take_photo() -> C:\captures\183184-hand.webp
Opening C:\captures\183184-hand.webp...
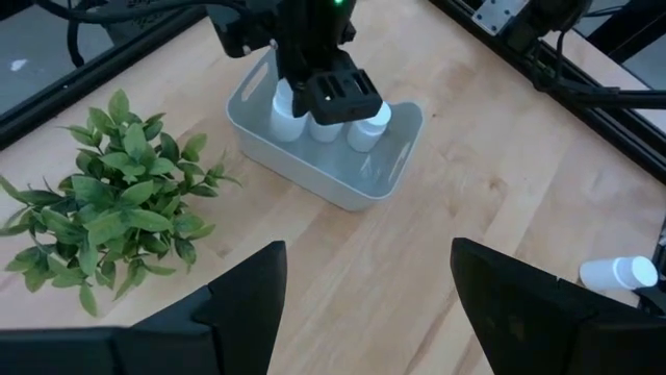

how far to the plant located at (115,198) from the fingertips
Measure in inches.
about 8.3 inches

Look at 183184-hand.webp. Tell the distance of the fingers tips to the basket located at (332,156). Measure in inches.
about 13.1 inches

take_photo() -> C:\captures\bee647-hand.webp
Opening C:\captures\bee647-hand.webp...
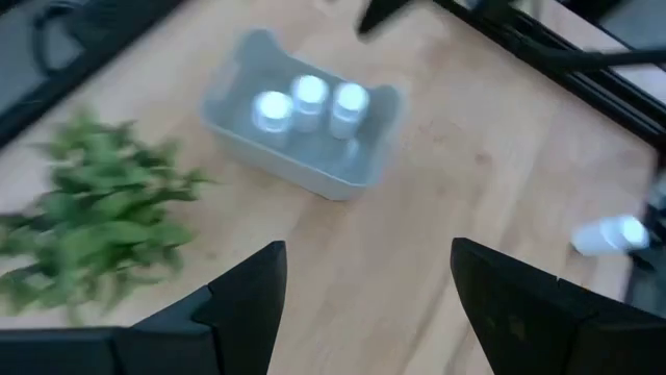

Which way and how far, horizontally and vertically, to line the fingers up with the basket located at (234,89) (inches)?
left 5.1 inches; up 1.3 inches

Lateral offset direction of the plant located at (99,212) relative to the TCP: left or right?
left

